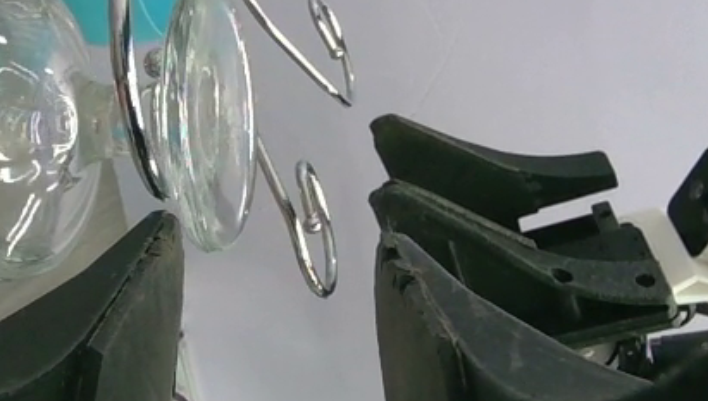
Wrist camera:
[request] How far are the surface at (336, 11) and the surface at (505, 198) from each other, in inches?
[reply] 17.4
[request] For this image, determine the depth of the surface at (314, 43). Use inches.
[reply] 30.3
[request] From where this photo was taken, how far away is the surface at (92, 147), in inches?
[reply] 6.0
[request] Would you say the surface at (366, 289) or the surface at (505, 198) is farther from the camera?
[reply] surface at (366, 289)
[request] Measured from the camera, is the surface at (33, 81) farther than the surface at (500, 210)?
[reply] No
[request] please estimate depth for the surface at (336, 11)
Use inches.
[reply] 29.7
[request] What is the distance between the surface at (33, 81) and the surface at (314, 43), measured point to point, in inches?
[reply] 25.3
